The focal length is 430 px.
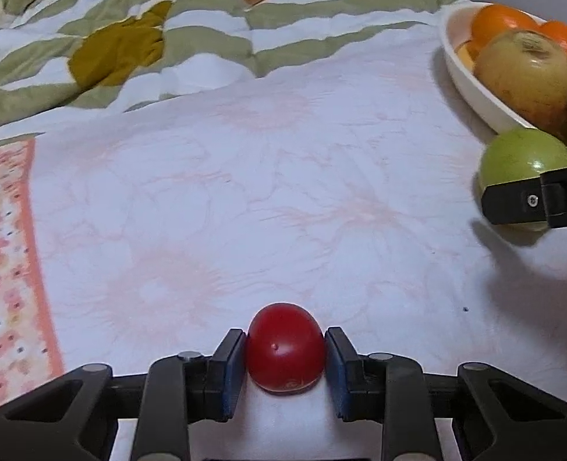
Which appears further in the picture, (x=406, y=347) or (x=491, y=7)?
(x=491, y=7)

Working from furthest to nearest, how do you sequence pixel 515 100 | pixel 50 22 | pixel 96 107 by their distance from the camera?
pixel 50 22 → pixel 96 107 → pixel 515 100

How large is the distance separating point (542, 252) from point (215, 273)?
0.564 feet

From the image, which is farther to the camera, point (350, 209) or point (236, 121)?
point (236, 121)

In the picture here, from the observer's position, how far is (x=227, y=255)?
7.62 inches

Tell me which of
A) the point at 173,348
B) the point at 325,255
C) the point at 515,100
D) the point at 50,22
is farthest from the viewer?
the point at 50,22

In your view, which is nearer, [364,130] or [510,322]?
[510,322]

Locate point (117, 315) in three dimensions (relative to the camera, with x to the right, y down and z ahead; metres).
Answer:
(-0.070, 0.036, 0.173)

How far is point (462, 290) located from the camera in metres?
0.19

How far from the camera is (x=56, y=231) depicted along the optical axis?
0.19 meters

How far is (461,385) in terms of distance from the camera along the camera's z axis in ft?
0.30

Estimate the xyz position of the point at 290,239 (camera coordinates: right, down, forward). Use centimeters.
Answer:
(0.3, 0.4, 20.1)

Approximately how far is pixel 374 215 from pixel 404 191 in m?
0.03

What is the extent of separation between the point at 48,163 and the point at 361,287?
0.612 ft

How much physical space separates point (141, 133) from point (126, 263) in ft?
0.28

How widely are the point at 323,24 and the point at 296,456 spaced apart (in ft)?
2.23

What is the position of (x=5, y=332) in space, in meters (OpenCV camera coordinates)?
(-0.125, 0.045, 0.163)

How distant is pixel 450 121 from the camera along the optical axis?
258mm

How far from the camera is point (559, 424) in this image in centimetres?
6.4

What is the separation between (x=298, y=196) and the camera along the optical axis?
0.704ft

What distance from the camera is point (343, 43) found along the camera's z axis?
0.61 metres

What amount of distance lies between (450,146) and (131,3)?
0.64 meters

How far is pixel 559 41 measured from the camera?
27.3cm
